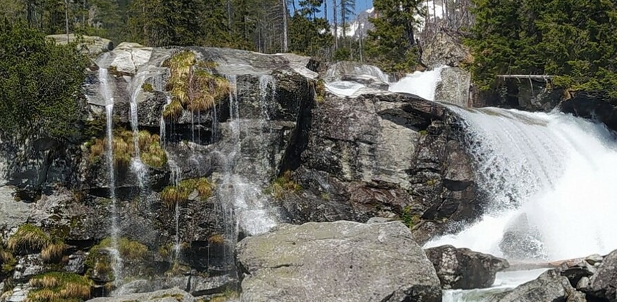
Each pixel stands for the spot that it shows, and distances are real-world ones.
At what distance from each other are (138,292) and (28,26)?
9.33 m

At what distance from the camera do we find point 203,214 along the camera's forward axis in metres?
21.6

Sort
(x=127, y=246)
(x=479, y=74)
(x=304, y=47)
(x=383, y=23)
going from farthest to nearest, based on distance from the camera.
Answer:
(x=304, y=47) > (x=383, y=23) > (x=479, y=74) > (x=127, y=246)

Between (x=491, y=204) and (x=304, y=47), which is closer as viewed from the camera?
(x=491, y=204)

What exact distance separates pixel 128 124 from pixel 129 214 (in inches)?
121

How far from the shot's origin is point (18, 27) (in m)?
22.1

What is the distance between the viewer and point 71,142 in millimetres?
22230

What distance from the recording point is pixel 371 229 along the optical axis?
1743 centimetres

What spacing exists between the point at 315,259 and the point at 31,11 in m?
25.9

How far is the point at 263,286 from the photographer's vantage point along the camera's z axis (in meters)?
16.0

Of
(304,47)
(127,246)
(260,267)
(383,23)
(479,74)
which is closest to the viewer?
(260,267)

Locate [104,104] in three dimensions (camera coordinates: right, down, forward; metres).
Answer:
(-6.57, -1.49, 22.82)

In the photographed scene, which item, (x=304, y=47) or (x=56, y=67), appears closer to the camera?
(x=56, y=67)

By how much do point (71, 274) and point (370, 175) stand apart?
9.96 meters

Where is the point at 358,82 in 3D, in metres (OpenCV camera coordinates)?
(2.17, -2.98, 30.94)

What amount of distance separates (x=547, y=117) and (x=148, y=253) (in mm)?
16004

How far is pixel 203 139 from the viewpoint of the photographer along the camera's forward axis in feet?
75.7

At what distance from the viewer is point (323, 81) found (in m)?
27.2

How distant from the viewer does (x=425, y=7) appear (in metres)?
43.0

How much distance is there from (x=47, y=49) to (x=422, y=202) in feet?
42.4

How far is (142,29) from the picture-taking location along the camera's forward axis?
40.1m

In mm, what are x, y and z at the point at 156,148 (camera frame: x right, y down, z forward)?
(-4820, -67, 22529)
